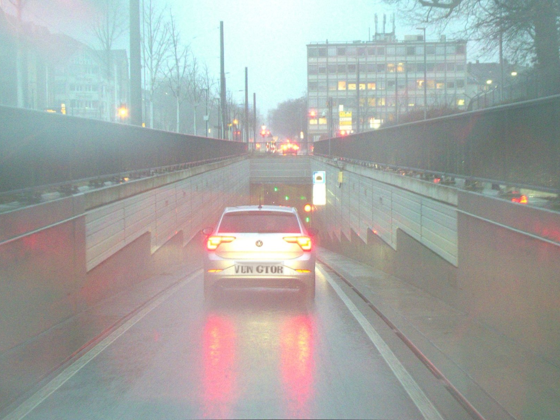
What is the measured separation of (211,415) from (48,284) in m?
4.86

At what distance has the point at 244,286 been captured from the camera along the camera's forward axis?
674 inches

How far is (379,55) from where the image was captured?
58798 mm

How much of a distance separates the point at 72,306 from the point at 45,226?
1886mm

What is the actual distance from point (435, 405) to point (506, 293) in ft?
14.1

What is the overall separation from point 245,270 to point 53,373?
742cm

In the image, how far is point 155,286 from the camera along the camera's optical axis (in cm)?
1705

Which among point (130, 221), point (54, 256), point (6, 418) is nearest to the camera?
point (6, 418)

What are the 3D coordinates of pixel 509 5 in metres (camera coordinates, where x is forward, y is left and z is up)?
(45.18, -8.63, 7.64)

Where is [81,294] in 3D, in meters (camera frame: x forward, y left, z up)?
(14.58, 2.42, -1.02)

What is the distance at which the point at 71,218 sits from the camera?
45.9 feet

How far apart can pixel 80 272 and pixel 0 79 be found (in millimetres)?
22717

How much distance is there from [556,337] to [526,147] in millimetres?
3146

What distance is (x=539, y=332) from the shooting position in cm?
1109

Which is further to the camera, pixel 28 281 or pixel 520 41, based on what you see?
pixel 520 41

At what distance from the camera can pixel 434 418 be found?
8.16 metres

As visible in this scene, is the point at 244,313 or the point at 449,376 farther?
the point at 244,313

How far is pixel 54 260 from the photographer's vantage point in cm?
1306

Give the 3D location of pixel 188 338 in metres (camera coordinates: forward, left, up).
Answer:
(17.10, 1.30, -1.82)

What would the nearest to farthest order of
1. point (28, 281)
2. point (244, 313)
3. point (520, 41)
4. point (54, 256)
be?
point (28, 281)
point (54, 256)
point (244, 313)
point (520, 41)

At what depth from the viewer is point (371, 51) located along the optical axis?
58.8 meters

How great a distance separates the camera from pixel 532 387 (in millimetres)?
9228

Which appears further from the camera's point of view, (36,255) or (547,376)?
(36,255)
